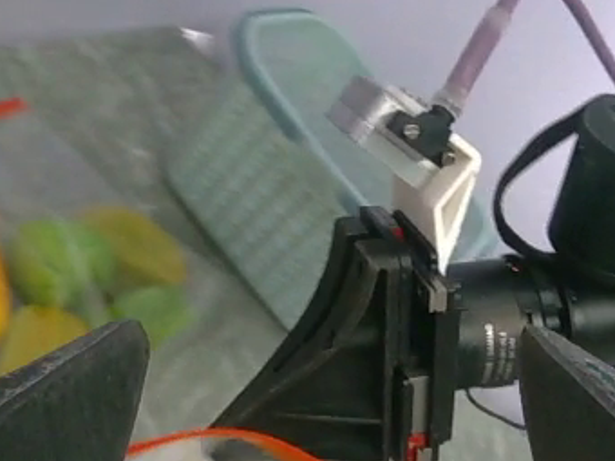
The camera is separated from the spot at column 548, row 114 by 76 centimeters.
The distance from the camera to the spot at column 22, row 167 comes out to 59 centimeters.
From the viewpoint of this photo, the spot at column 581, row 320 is 29 centimeters away.
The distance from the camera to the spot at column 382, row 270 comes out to 27 centimeters.
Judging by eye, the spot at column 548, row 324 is 29 centimeters from the camera.
